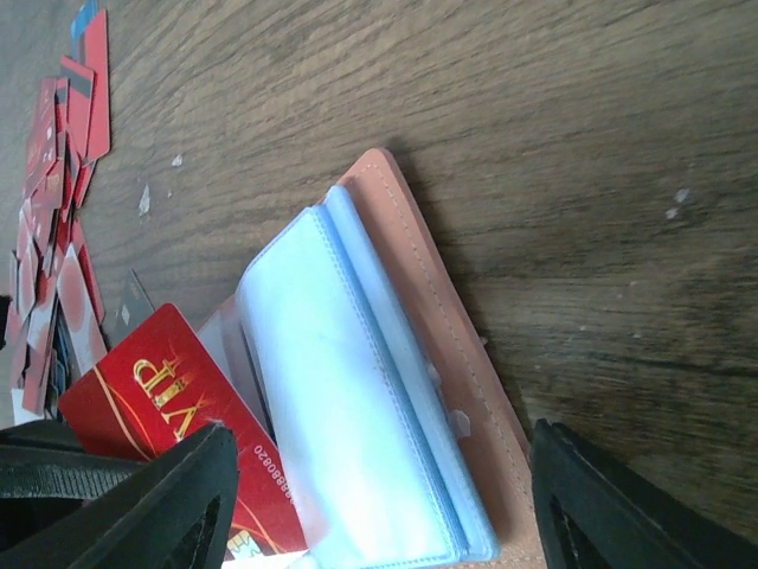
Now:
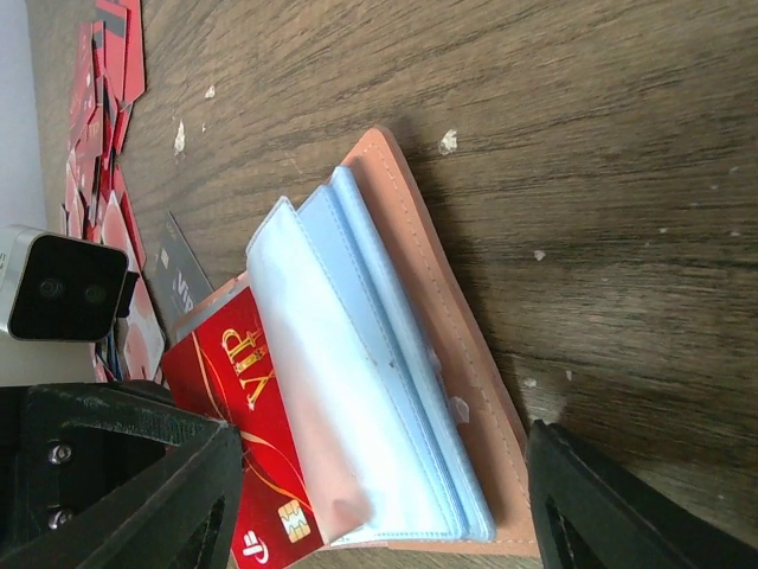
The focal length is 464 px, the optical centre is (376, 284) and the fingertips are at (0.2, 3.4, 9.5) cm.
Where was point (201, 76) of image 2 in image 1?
[168, 144]
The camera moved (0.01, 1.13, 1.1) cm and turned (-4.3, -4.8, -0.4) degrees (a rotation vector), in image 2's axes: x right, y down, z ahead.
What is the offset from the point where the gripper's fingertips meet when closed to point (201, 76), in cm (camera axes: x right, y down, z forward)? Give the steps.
Match in image 1: (168, 144)
Lens distortion: small
Without the rotation = (168, 144) rotated by (4.3, 4.8, 0.4) degrees = (210, 109)
Shift in y = 109 - 76 = 33 px
Pixels from centre = 109 - 284 = -175 px
Depth = (focal length * move down - pixels from centre * move ahead) / shift = (464 * 1.13 - (-175) * 1.1) / 33 = (524.32 - (-192.5)) / 33 = 716.82 / 33 = 21.7 cm
Right of the camera = (x - centre x) * depth / focal length = (201 - 376) * 21.7 / 464 = -8.2 cm
Down from the camera = (y - centre y) * depth / focal length = (76 - 284) * 21.7 / 464 = -9.7 cm
From the fingertips = (right, down, depth) - fingertips = (-8.2, -9.7, 21.7) - (0.2, 3.4, 9.5) = (-8.4, -13.1, 12.2) cm
Would closing now pinch that exact spot? no
